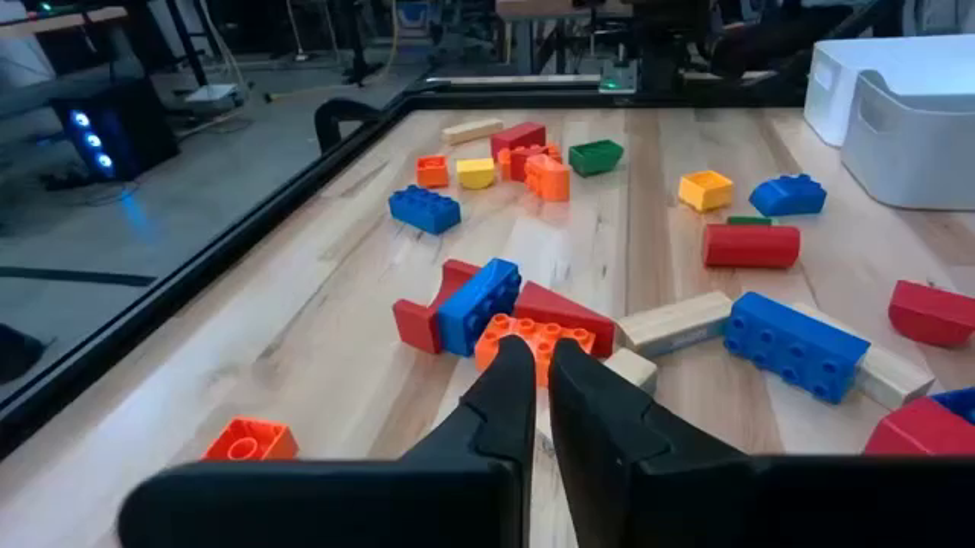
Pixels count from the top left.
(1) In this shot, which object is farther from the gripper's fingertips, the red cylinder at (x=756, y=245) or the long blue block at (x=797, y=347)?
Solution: the red cylinder
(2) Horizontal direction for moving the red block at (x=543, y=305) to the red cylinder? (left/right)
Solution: right
